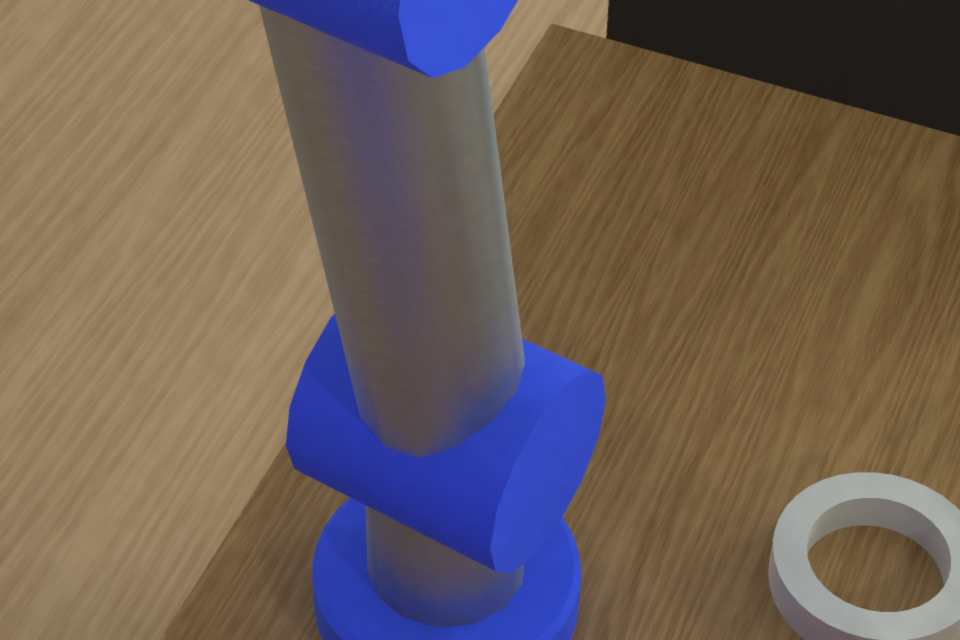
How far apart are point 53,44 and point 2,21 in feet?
0.26

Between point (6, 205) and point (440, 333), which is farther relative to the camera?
point (6, 205)

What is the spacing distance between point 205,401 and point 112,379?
0.340 feet

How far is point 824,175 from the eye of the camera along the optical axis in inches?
56.65

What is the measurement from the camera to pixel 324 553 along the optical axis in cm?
118.4

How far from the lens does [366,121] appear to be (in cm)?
84.8

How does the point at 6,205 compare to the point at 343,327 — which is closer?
the point at 343,327

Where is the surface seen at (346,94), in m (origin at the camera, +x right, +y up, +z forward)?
(-0.049, 0.083, 0.835)

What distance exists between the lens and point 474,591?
1134mm

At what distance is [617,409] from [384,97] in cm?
49.7

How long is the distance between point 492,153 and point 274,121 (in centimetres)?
176.2

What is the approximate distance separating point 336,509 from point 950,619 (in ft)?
1.09

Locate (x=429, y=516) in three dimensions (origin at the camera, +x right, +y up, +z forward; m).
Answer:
(-0.023, -0.091, 1.060)

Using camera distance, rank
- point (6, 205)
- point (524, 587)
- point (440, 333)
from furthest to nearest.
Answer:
point (6, 205), point (524, 587), point (440, 333)

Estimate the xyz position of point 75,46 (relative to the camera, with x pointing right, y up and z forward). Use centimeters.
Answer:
(-48.7, 32.9, 274.2)

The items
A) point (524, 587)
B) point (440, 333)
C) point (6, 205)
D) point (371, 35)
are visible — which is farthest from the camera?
point (6, 205)

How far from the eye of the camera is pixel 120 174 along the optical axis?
101.91 inches

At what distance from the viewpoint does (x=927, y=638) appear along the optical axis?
1169 millimetres

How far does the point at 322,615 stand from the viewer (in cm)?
116.5

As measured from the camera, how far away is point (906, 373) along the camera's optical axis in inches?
52.11

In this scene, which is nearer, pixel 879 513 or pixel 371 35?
pixel 371 35

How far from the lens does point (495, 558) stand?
3.481ft

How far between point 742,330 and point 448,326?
41.7 centimetres
